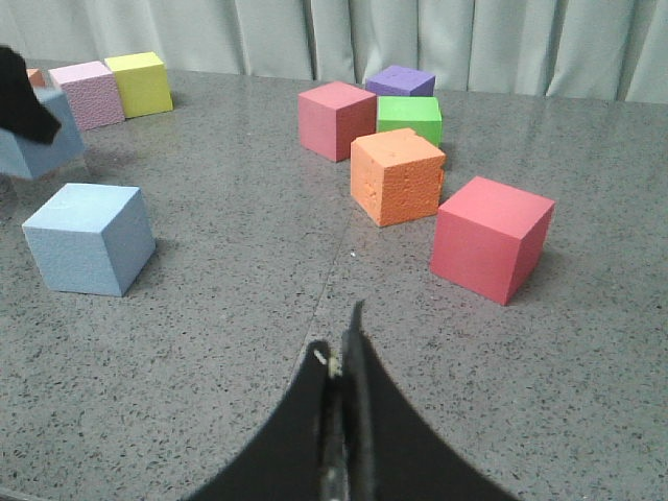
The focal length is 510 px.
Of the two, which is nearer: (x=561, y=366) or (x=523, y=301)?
(x=561, y=366)

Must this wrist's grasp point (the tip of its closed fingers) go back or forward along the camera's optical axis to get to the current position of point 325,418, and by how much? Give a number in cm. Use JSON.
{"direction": "back", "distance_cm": 3.1}

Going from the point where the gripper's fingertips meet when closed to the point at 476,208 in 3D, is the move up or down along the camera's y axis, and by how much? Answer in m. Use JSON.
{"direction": "up", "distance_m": 0.053}

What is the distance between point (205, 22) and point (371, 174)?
1.515 feet

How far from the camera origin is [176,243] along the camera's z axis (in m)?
0.435

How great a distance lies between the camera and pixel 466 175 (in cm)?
52.9

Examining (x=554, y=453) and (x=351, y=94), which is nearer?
(x=554, y=453)

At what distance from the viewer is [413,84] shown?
578mm

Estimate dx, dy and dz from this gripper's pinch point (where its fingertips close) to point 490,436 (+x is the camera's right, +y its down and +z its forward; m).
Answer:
(0.085, 0.078, 0.170)

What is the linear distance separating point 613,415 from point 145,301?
31.4 centimetres

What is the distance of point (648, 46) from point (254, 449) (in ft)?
2.469

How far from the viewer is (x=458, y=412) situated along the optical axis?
11.79 inches

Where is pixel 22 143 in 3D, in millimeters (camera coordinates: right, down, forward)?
(-255, -78, 429)

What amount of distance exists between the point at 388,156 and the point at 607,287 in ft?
0.642

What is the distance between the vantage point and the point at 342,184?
0.515 metres

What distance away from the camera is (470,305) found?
0.371m

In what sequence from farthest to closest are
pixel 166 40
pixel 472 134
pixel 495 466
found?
pixel 166 40 > pixel 472 134 > pixel 495 466

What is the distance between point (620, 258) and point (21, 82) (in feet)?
1.605

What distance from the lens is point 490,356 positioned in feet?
1.094

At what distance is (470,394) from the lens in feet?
1.018

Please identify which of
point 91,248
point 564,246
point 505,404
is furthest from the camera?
point 564,246

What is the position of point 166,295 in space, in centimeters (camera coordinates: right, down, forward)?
(-12.2, 4.3, 38.3)

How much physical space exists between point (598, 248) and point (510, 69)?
36.5cm

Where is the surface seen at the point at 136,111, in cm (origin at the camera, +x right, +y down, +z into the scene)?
(-24.4, -16.0, 64.9)

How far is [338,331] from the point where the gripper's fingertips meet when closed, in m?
0.237

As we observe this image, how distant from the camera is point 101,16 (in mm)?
793

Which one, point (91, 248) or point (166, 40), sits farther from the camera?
point (166, 40)
